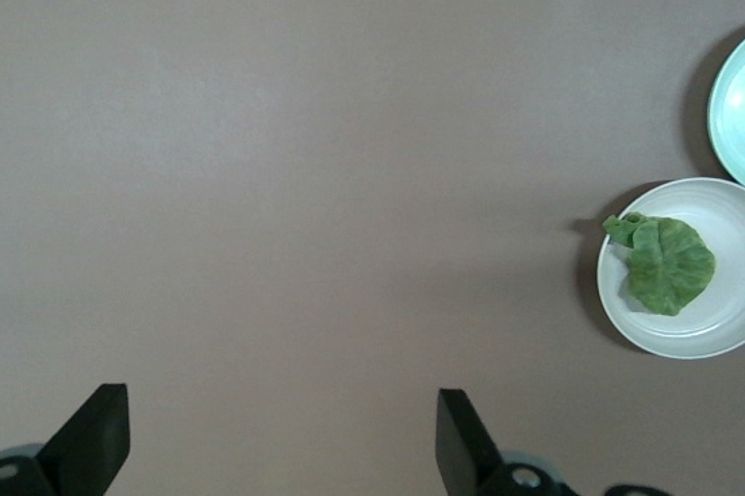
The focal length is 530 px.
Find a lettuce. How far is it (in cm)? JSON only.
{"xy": [665, 265], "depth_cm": 55.5}
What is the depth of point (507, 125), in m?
0.577
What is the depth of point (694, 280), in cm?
55.5
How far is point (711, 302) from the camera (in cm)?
57.4
